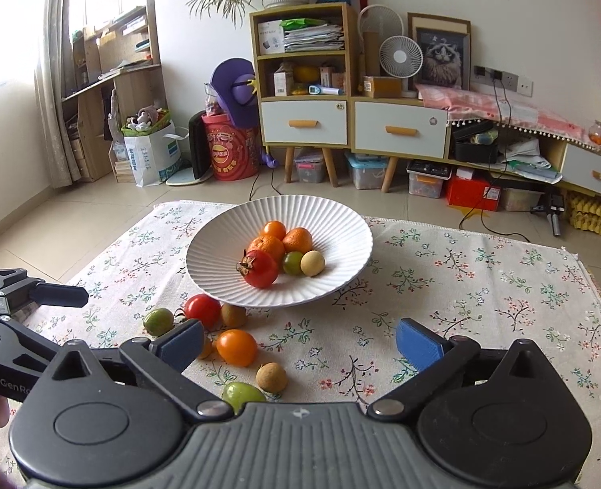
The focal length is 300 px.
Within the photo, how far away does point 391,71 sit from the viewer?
3.354 ft

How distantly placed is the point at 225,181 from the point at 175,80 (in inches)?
29.67

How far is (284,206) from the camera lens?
16.13 inches

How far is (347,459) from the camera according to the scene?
0.136 ft

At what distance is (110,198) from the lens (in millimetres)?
1493

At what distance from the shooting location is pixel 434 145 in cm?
102.5

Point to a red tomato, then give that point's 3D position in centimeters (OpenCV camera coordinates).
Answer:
[261,268], at (-3.8, 2.3, 28.7)

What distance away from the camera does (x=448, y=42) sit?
953mm

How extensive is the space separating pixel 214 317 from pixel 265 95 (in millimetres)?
1131

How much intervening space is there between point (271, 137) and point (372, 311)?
3.572 ft

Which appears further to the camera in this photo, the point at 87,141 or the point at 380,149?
the point at 87,141

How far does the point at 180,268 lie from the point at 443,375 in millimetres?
351

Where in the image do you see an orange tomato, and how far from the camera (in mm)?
(237, 347), 240 mm

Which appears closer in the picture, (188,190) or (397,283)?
(397,283)

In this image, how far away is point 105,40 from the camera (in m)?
1.49

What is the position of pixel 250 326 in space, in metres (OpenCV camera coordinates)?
(-0.050, 0.081, 0.286)

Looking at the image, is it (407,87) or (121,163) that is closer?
(407,87)

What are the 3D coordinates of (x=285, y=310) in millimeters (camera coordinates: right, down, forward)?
(-15, 67, 297)

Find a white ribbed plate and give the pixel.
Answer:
(341, 227)

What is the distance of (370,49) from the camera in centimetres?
99.7
